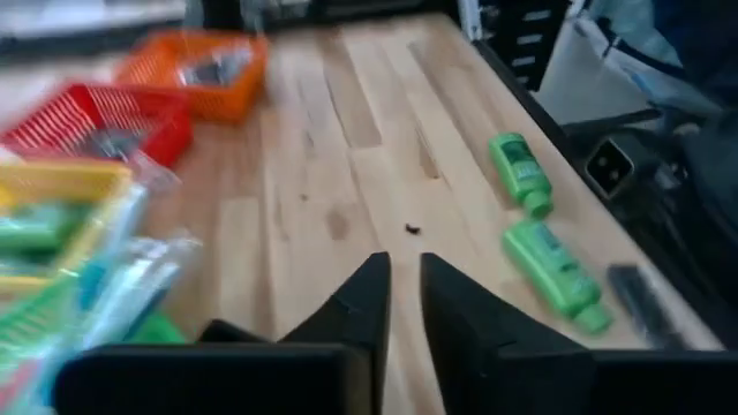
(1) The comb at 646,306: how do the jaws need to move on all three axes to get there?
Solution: 0.207 m right, 0.115 m down, 0.154 m forward
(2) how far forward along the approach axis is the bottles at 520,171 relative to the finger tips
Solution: 0.257 m
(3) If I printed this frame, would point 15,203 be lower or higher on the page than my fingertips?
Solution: higher
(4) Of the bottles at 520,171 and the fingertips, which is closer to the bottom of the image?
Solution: the fingertips
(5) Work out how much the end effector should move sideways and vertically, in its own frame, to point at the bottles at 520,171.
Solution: 0.134 m right, 0.032 m down
